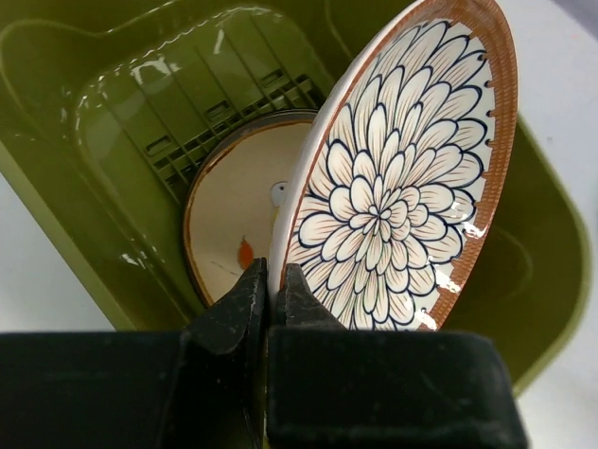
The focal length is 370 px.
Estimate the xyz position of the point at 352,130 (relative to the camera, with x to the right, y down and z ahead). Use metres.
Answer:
(0.025, -0.043, 0.172)

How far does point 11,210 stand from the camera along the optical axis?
314 mm

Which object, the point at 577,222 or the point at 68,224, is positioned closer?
the point at 68,224

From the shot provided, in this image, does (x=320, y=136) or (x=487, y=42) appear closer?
(x=320, y=136)

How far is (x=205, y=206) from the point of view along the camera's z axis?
29.0 cm

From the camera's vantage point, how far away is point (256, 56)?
1.156ft

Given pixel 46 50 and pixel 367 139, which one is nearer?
pixel 367 139

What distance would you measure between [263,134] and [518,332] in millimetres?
241

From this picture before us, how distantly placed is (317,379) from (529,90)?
0.543 meters

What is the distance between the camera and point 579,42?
19.09 inches

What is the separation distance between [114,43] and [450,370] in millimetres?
351

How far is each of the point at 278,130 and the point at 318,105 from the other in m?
0.079

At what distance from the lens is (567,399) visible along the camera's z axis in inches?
17.13

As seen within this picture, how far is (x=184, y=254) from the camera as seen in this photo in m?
0.298

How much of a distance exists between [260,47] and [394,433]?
0.376 metres

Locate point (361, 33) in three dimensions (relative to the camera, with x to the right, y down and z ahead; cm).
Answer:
(5.3, -16.1, 31.4)

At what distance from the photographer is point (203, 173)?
290mm

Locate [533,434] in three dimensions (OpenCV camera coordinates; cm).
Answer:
(26.7, 23.9, 42.1)

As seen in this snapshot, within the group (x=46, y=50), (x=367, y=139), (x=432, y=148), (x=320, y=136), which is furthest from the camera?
(x=46, y=50)

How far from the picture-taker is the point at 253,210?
295 millimetres

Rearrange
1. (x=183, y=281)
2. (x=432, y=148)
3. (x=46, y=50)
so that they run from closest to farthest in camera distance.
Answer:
(x=432, y=148) < (x=46, y=50) < (x=183, y=281)

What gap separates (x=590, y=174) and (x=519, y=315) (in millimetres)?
313

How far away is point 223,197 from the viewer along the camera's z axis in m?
0.292
